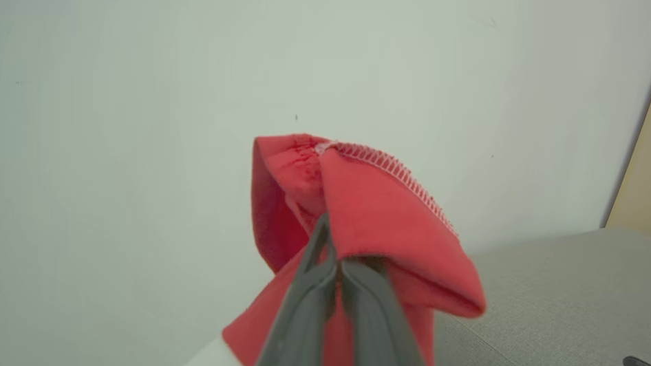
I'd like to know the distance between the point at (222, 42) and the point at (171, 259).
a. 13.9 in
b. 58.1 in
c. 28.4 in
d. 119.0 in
a
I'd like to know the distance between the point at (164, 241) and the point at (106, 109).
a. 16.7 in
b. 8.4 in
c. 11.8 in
b
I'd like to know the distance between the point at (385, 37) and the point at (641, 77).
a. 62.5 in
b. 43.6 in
b
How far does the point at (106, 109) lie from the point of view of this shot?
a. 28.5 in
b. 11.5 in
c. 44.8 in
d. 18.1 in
d
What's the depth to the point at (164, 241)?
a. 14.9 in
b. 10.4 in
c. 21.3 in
c
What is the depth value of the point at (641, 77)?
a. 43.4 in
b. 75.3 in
a
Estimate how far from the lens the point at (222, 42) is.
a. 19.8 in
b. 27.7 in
a
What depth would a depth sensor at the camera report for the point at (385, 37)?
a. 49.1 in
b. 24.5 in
b
